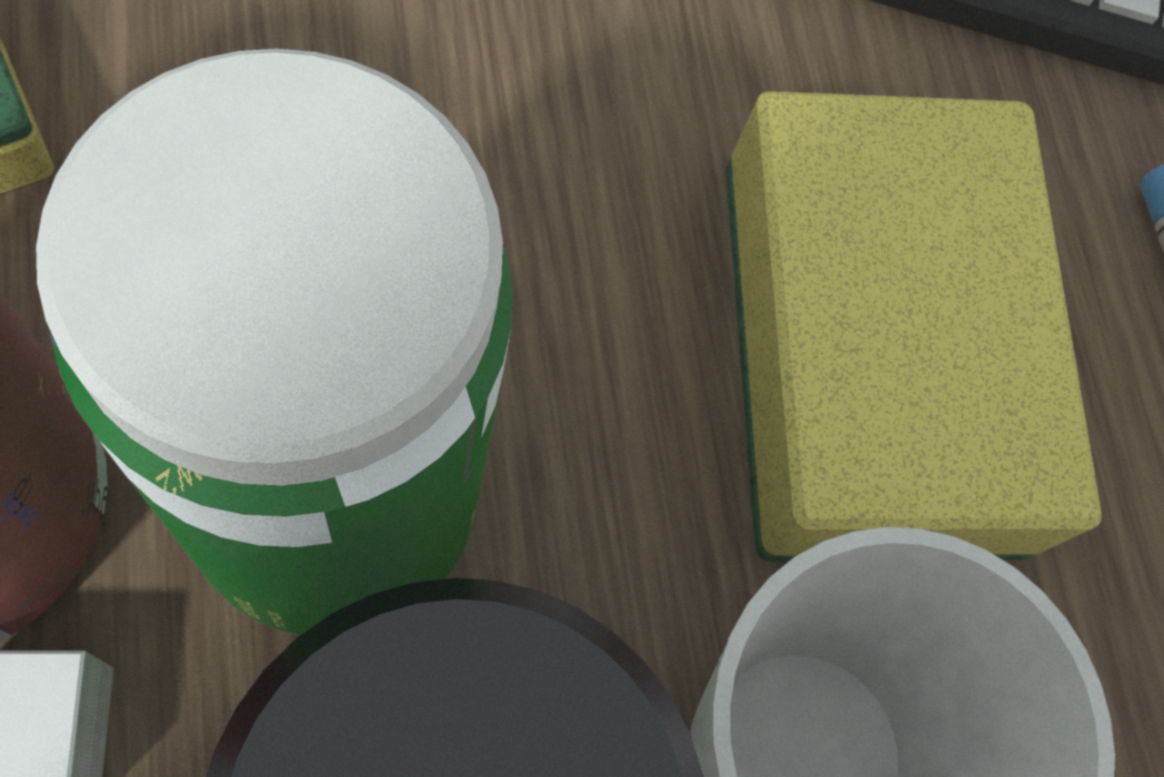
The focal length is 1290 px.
Question: How far does the camera sit from the sponge at (904, 326)?
1. 0.522 m 2. 0.298 m 3. 0.912 m 4. 1.596 m
Answer: 2

Question: How far does the camera sit from the jar at (284, 322)?
1. 0.172 m 2. 0.086 m
Answer: 1

Question: How far does the camera sit from point (353, 449)?
1. 0.369 m 2. 0.170 m 3. 0.078 m 4. 0.036 m
Answer: 2

Question: How far does the camera sit from point (723, 156)?
1. 0.169 m 2. 0.350 m
Answer: 2

Question: How far does the camera sit from point (953, 354)?
1. 0.428 m 2. 0.207 m 3. 0.298 m
Answer: 3

Question: How far does the camera sit from point (768, 231)?
1. 0.498 m 2. 0.304 m 3. 0.815 m
Answer: 2

Question: Which is closest to the camera between point (913, 572) and point (1053, 463)?
1. point (913, 572) 2. point (1053, 463)
Answer: 1

Question: What's the distance between the sponge at (904, 326) and point (1053, 463)?
1. 0.137 m 2. 0.045 m 3. 0.079 m
Answer: 2

